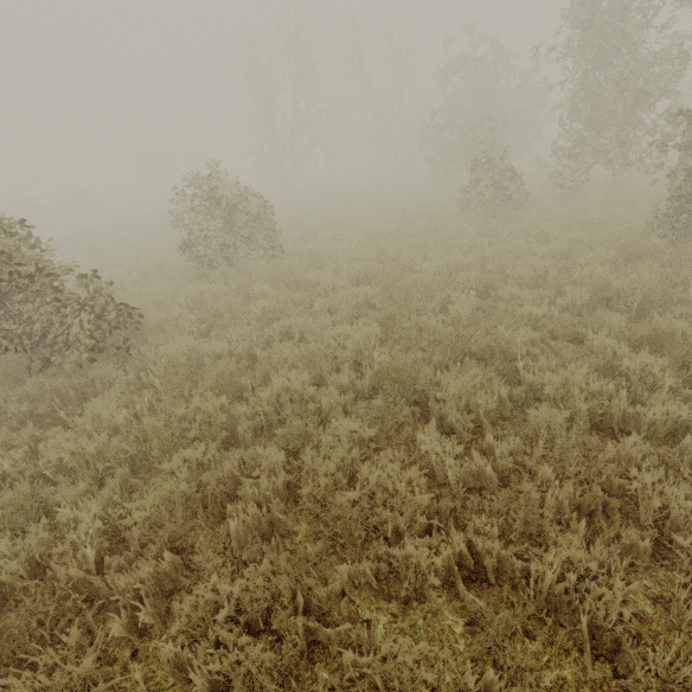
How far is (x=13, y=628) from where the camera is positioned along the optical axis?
2.54 metres

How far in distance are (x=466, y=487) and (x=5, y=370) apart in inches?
273

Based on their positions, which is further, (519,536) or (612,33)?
(612,33)

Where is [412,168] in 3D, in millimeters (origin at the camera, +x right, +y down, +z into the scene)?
(5606, -14859, 31092)

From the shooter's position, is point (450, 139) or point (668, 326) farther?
point (450, 139)

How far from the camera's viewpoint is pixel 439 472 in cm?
365

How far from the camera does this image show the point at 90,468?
4.23 metres

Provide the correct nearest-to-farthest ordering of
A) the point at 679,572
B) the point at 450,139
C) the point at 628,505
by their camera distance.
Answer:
the point at 679,572 < the point at 628,505 < the point at 450,139

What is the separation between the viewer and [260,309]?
7365 millimetres

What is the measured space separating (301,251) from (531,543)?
9.22 meters

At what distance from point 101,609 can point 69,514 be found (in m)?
0.97

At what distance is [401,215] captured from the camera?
44.6ft

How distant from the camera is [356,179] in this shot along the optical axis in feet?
106

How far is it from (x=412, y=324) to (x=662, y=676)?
4.06 metres

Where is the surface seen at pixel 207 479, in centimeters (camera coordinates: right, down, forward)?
(-129, 124, 361)

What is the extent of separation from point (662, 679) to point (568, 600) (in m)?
0.57

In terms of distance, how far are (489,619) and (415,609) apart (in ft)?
1.86

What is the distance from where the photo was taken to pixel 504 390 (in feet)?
13.9

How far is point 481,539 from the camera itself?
9.60 feet

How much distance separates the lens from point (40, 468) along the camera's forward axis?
14.1ft

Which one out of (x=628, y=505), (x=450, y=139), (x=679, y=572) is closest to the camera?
(x=679, y=572)

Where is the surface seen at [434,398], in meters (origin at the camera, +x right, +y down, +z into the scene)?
(0.97, 0.57, 4.18)

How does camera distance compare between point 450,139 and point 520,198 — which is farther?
point 450,139
